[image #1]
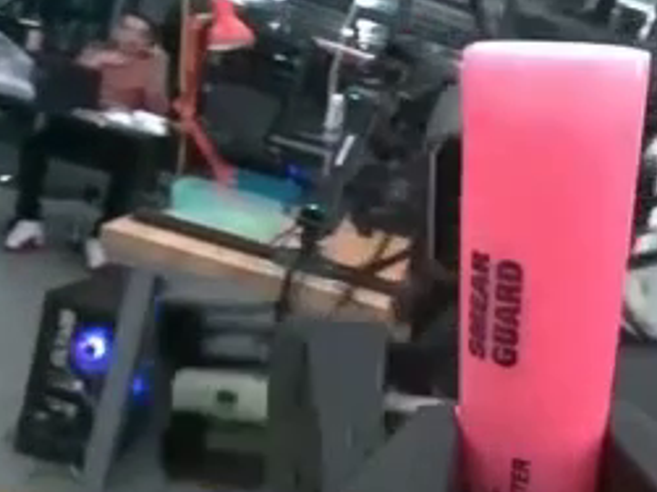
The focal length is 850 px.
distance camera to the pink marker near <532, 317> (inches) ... 3.3
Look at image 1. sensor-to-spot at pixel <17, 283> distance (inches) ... 151.3
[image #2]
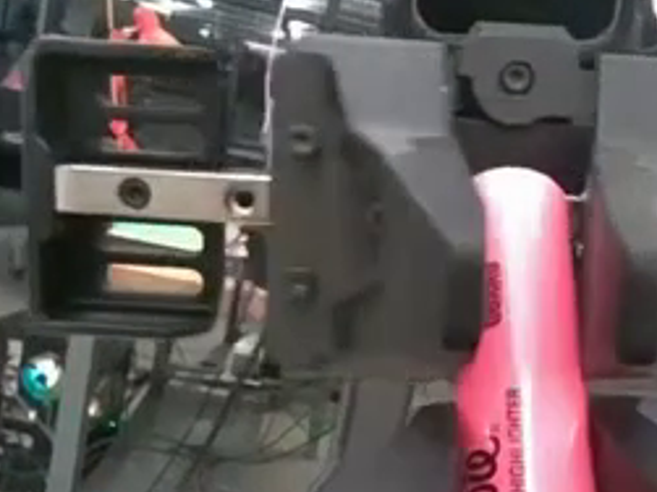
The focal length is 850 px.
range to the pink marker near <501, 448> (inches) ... 3.7
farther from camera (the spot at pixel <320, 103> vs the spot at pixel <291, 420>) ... spot at pixel <291, 420>
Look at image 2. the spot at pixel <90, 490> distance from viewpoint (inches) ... 89.6
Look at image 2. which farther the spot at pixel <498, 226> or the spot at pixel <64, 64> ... spot at pixel <64, 64>
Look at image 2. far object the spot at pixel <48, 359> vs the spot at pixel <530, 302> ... spot at pixel <48, 359>
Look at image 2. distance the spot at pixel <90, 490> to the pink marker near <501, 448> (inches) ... 92.7
